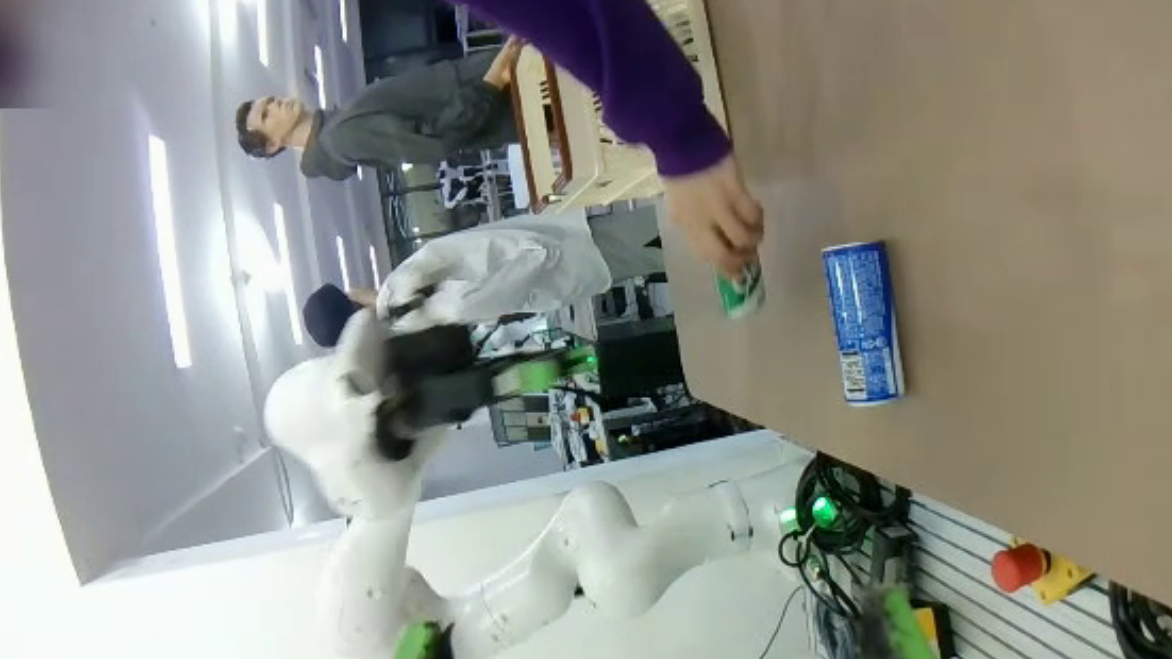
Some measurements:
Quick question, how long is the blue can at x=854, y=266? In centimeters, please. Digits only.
13.3
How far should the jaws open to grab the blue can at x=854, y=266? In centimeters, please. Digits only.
5.0
